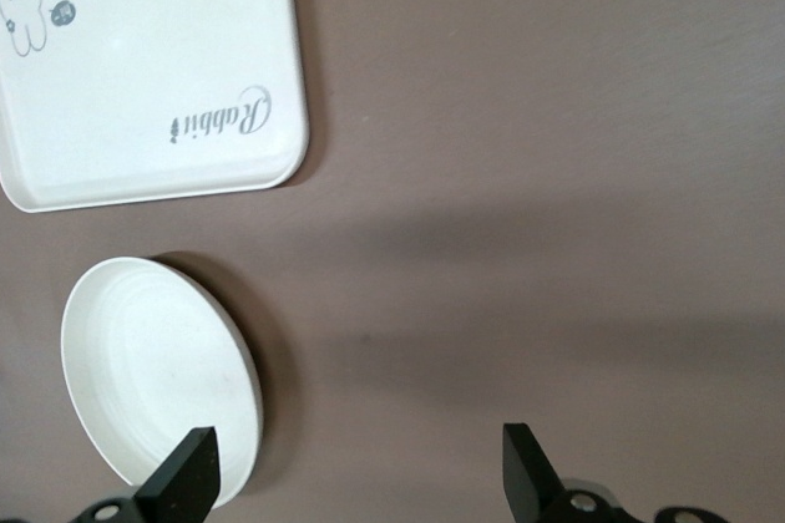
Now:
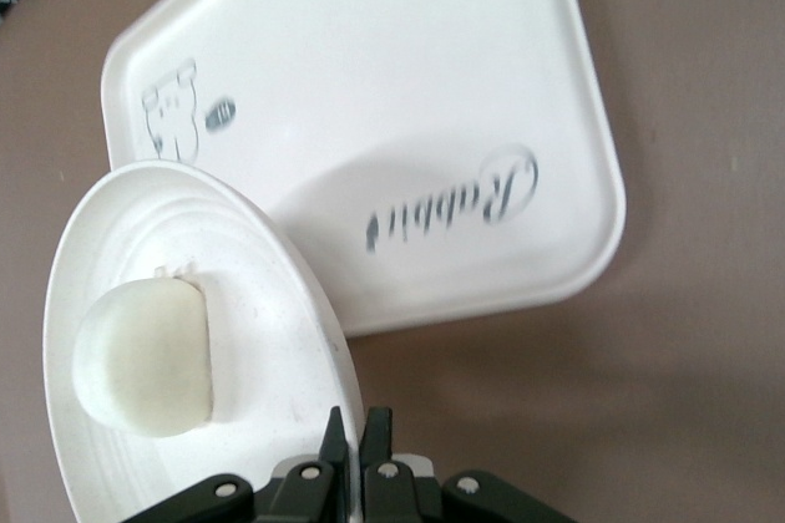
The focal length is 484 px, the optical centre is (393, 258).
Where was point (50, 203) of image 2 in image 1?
out of view
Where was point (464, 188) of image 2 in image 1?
[229, 109]
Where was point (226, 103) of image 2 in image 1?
[67, 4]
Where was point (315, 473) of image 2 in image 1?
on the gripper
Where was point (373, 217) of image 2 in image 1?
[175, 119]
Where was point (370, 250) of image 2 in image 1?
[173, 142]
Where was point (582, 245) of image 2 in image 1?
[289, 156]
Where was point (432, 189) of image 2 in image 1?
[211, 106]
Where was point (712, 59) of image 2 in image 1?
[361, 49]
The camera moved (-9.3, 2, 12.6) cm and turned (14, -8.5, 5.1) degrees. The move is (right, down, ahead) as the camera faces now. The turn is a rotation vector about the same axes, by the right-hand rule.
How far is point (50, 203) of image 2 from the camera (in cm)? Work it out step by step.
Match in image 1: out of view, so can't triangulate
Estimated depth ≈ 40.9 cm
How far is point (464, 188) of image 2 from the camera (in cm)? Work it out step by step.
Match in image 1: (229, 109)
Lens distortion: small
With the camera's turn undone = (229, 109) rotated by (-14, 8.5, -5.1) degrees = (304, 246)
Disparity in x = 304 - 464 = -160 px
Pixels from centre = 304 - 393 = -89 px
Depth = (focal length · move right - pixels from centre · move ahead) / disparity = (484 · (-9.3) - (-89) · 12.6) / (-160) = (-4501.2 - (-1121.4)) / (-160) = -3379.8 / (-160) = 21.1 cm
